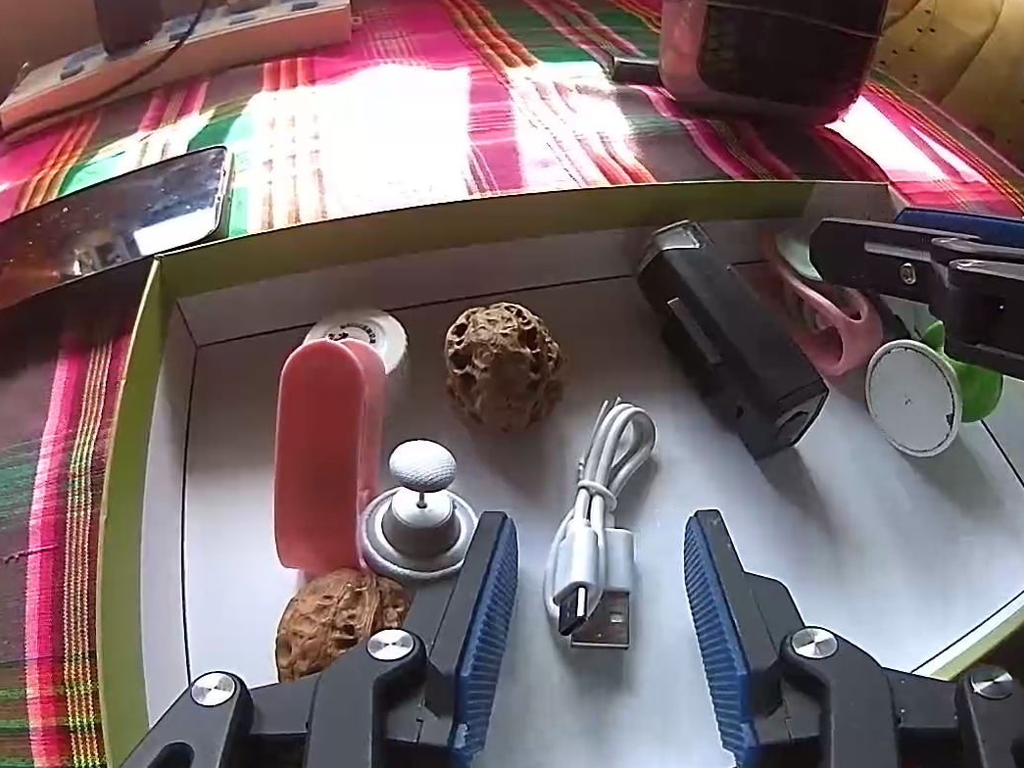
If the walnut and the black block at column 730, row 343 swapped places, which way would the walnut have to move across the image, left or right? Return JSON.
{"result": "right"}
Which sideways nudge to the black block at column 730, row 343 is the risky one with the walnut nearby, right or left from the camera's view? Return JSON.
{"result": "left"}
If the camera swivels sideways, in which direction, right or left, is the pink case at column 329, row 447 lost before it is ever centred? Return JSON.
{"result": "right"}
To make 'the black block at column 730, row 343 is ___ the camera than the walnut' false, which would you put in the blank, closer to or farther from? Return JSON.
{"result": "closer to"}
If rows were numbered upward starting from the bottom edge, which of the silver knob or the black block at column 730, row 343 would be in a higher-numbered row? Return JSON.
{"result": "the black block"}
